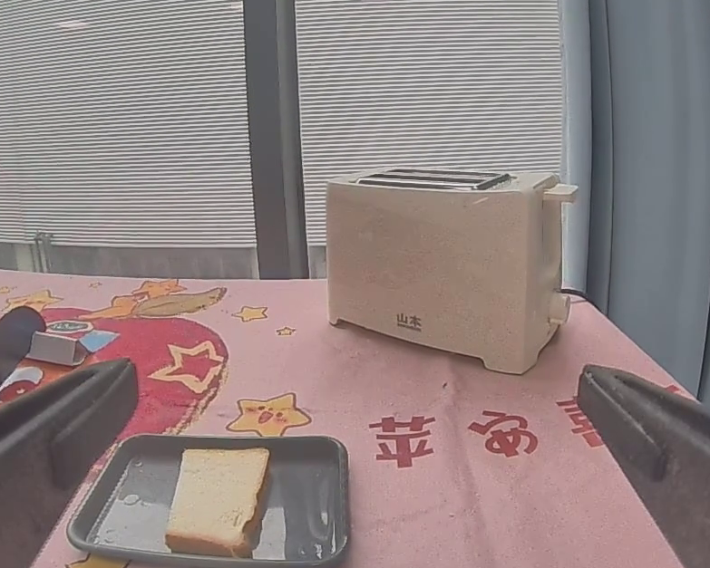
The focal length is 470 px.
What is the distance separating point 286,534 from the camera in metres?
0.27

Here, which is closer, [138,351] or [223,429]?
[223,429]

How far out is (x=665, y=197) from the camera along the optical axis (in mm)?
699

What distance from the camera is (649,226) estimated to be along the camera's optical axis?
736mm

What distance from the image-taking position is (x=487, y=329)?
42.0 centimetres

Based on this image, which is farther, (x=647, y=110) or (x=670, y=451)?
(x=647, y=110)

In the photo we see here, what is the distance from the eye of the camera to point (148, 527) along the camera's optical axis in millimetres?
268

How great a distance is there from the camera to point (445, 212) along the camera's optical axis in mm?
414

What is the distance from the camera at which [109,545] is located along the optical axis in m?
0.25

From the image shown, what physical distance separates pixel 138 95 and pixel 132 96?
0.01 meters

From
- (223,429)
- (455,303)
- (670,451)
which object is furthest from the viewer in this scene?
(455,303)

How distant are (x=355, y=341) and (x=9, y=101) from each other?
3.588 feet

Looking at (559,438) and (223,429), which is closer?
(559,438)

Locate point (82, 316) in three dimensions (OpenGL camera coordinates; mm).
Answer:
(-332, -55, -556)

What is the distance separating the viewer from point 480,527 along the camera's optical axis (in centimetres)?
26.9

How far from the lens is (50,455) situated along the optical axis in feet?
0.26

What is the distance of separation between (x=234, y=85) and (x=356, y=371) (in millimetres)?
743

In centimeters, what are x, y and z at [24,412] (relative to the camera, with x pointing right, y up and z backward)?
(-5.9, -2.7, -7.9)

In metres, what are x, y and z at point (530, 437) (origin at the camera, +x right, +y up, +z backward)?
(0.122, -0.114, -0.337)

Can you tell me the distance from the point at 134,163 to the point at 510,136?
84.3 centimetres

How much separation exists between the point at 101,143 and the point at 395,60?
707 millimetres

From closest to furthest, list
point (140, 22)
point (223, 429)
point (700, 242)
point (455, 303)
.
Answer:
1. point (223, 429)
2. point (455, 303)
3. point (700, 242)
4. point (140, 22)

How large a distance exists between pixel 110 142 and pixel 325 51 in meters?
0.55
